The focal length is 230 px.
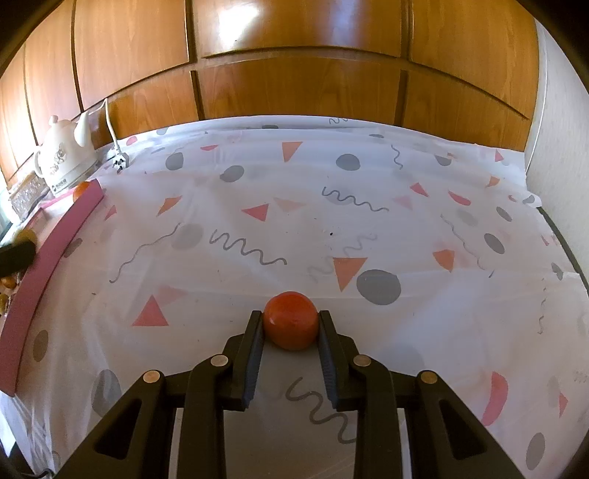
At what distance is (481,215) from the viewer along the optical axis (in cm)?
20.4

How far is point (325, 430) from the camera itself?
7.5 centimetres

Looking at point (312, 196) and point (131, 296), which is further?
point (312, 196)

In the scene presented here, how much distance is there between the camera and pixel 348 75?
314mm

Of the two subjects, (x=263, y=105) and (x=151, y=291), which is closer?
(x=151, y=291)

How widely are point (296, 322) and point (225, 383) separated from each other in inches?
1.82

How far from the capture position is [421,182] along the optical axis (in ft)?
0.788

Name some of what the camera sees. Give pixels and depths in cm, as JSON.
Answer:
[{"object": "red fruit", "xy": [291, 326], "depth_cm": 10.1}]

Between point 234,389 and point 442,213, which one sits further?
point 442,213

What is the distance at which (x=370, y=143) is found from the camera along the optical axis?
0.840 feet

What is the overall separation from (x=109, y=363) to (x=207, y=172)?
232 mm

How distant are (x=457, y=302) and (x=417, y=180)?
0.171 m

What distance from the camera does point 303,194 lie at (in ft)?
0.717

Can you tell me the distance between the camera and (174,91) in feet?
1.112

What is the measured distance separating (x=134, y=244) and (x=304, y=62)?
37.8cm

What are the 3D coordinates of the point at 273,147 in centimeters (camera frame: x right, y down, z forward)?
(-2.5, -11.3, 26.2)

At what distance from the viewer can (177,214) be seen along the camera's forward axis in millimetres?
199

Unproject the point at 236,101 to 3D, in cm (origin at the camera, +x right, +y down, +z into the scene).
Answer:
(-10.7, -26.3, 36.2)
